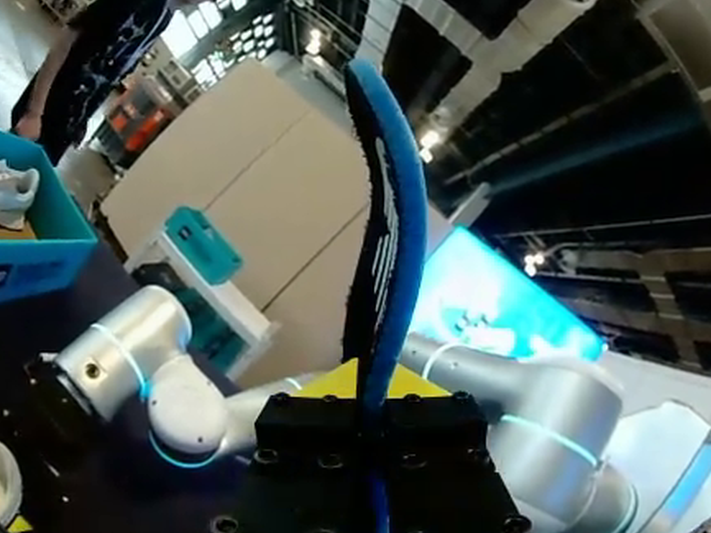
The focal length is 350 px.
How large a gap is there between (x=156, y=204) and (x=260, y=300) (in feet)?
3.369

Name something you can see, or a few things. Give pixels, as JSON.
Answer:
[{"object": "insole", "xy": [385, 222]}]

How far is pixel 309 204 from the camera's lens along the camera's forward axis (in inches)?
83.05

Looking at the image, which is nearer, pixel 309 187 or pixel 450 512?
pixel 450 512

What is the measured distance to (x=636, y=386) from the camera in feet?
6.023

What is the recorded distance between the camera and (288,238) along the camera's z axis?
208.6 centimetres

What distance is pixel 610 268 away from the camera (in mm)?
5621

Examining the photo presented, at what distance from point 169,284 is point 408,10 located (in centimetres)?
547.6

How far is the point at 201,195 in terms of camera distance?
2.115m

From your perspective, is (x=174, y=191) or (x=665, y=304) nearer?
(x=174, y=191)

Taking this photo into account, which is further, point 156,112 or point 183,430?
point 156,112

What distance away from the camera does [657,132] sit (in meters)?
3.019

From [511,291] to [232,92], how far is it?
225.4cm

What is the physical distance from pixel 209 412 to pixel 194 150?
2262mm

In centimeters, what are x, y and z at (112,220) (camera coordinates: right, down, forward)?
(-182.6, -28.6, 212.6)

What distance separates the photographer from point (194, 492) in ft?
1.487

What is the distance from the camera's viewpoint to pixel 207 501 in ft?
1.508

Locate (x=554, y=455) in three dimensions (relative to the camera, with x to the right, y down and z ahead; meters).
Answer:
(0.173, 0.176, 0.242)
